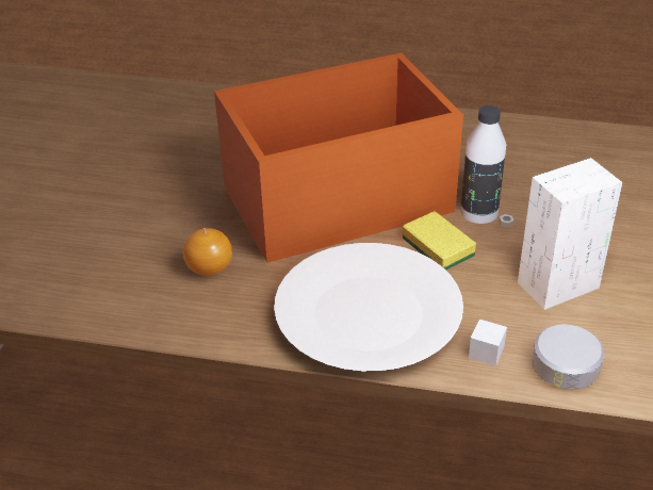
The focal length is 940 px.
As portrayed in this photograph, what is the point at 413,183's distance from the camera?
4.409 feet

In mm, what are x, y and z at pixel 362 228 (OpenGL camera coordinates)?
(52, 24, -1357)

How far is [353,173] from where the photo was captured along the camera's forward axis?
1289 mm

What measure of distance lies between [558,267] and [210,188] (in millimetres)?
564

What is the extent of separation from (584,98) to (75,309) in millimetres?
2022

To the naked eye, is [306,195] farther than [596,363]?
Yes

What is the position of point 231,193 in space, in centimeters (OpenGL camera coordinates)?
(-14.3, 7.8, -143.2)

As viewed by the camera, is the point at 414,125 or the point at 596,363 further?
the point at 414,125

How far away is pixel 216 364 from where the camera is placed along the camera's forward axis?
118.9cm

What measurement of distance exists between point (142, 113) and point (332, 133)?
37.5cm

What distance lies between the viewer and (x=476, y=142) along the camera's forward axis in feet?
4.303

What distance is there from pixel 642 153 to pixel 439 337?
57.7cm

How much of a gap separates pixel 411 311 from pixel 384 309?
1.45 inches

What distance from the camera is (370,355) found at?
117.1 centimetres

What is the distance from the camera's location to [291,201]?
4.192 ft

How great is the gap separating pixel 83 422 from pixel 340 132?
846 mm

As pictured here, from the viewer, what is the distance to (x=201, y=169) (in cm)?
150.9

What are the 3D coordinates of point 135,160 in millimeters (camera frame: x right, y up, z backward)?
(-308, 137, -1533)

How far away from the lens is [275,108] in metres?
1.407

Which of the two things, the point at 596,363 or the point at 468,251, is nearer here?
the point at 596,363

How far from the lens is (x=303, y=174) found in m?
1.257
